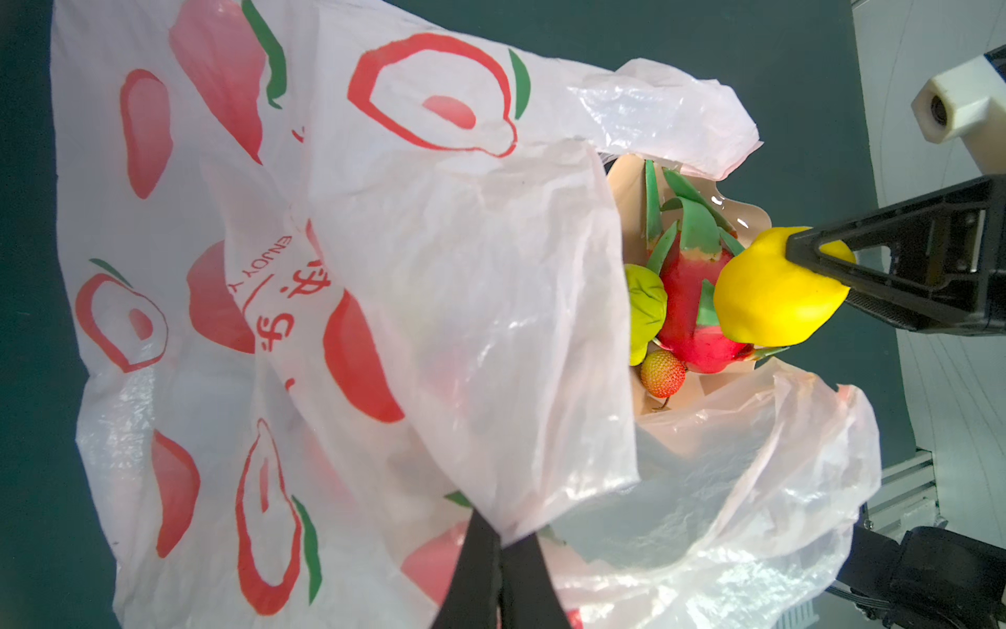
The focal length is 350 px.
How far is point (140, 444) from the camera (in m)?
0.196
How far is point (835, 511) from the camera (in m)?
0.135
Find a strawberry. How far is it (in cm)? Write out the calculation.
Location: (662, 373)
Endpoints: (647, 390), (675, 357)
Apparent size = √((675 - 647)² + (390 - 357)²) = 43 px
True size ≈ 3.7 cm
Depth = focal length × true size / apparent size = 350 × 3.7 / 43 = 30.1 cm
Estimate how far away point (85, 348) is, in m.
0.197
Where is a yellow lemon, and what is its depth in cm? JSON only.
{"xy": [762, 305], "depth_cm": 22.0}
